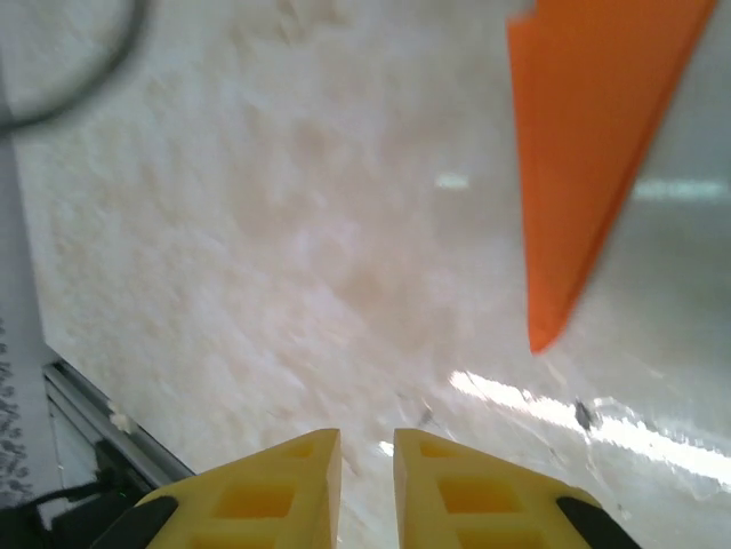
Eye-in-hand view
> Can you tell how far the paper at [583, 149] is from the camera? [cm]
11.8 cm
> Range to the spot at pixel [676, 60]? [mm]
102 mm
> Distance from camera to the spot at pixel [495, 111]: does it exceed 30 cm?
no
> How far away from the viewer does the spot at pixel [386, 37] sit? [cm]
15.3 cm
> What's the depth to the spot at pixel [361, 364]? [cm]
18.6 cm
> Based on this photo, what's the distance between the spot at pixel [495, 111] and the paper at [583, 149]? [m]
0.028 m
